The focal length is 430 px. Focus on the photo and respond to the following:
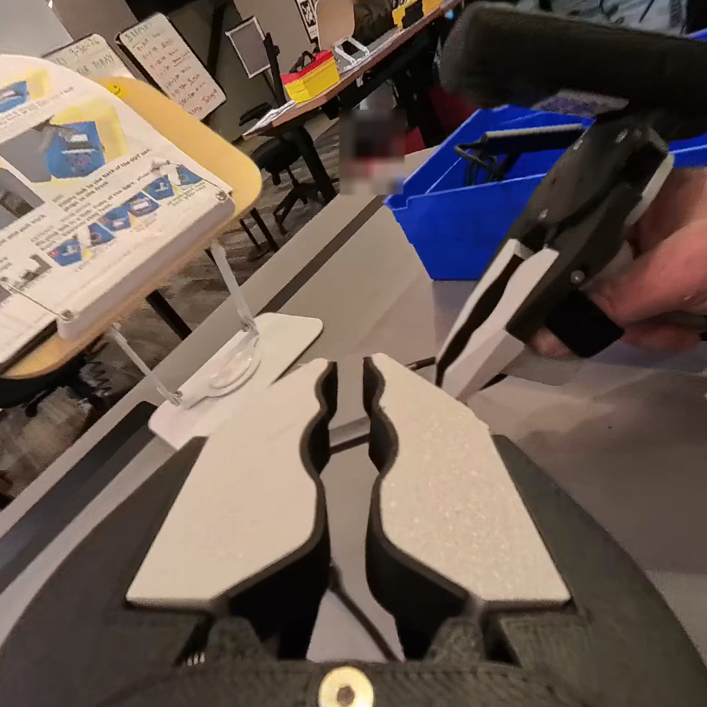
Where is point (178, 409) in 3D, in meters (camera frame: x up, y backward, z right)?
(-0.077, -0.542, -0.222)

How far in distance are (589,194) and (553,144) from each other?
27.3 centimetres

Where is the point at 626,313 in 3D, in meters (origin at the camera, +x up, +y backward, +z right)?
(0.016, -0.201, 0.123)

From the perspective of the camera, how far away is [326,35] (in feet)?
8.32

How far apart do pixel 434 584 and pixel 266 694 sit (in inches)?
1.09

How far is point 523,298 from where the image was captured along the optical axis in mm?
207

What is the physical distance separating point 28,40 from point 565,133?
5.07 meters

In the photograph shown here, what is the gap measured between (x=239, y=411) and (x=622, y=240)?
17.5 centimetres

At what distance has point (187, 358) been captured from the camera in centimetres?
66.3

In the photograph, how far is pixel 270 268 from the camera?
2.621 feet

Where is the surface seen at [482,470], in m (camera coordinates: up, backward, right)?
(-0.024, -0.083, 0.025)

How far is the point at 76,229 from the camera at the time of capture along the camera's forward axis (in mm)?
434

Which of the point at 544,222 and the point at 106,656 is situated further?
the point at 544,222

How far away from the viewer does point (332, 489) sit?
1.087 feet

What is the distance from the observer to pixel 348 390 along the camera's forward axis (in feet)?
1.38

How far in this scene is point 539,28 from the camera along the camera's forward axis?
0.602ft

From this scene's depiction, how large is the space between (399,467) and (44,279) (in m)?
0.44

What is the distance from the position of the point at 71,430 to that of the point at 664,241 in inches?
117.06

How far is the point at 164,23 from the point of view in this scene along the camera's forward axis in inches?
65.16
